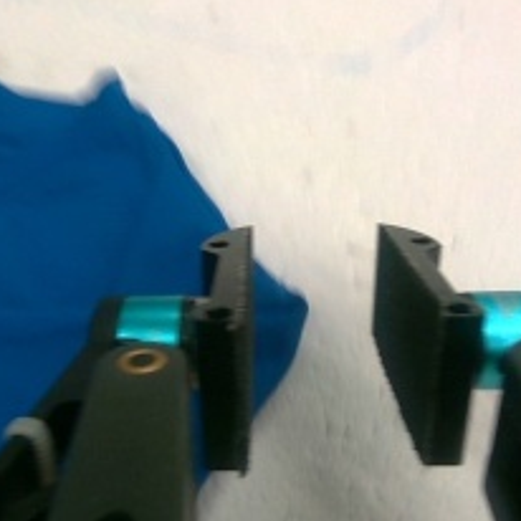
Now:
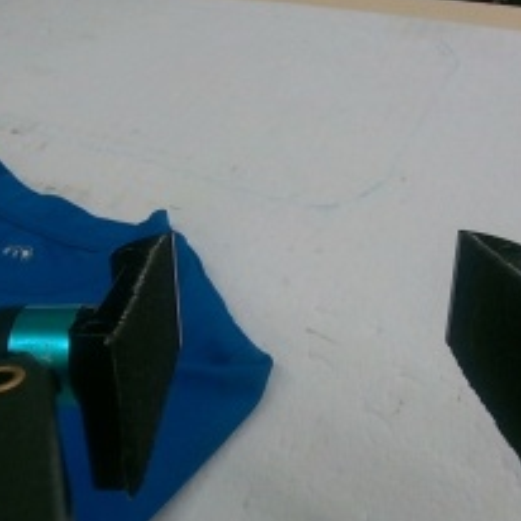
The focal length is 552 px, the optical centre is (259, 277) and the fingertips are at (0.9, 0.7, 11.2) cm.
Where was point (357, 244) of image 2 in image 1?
[408, 117]
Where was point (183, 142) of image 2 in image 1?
out of view
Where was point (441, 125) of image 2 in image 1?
out of view
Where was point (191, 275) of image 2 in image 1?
[169, 173]
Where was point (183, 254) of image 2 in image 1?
[155, 143]
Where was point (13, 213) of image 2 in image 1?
out of view
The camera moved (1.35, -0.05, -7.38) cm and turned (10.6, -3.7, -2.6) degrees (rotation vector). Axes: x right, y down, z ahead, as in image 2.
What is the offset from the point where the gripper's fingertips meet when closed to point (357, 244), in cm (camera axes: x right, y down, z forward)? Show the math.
In image 1: (408, 117)
Lens distortion: small
Corrected for the turn = (408, 117) rotated by (-10.6, 3.7, 2.6) degrees = (446, 229)
Disparity in x = 446 - 357 = 89 px
Pixels from centre = 446 - 259 = 187 px
Depth = (focal length * move right - pixels from centre * move ahead) / disparity = (552 * 1.35 - 187 * (-7.38)) / 89 = (745.2 - (-1380.06)) / 89 = 2125.26 / 89 = 23.9 cm
Right of the camera = (x - centre x) * depth / focal length = (357 - 259) * 23.9 / 552 = 4.2 cm
Down from the camera = (y - centre y) * depth / focal length = (244 - 277) * 23.9 / 552 = -1.4 cm
Offset = (right, down, depth) - fingertips = (4.2, -1.4, 23.9) - (0.9, 0.7, 11.2) = (3.3, -2.1, 12.7) cm
Between the fingers? no
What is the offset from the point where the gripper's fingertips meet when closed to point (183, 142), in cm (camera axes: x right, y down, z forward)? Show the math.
In image 1: out of view, so can't triangulate
Depth by eye ≈ 31.1 cm
Right of the camera = (x - centre x) * depth / focal length = (183 - 259) * 31.1 / 552 = -4.3 cm
Down from the camera = (y - centre y) * depth / focal length = (142 - 277) * 31.1 / 552 = -7.6 cm
Offset = (right, down, depth) - fingertips = (-4.3, -7.6, 31.1) - (0.9, 0.7, 11.2) = (-5.2, -8.3, 19.9) cm
Between the fingers? no
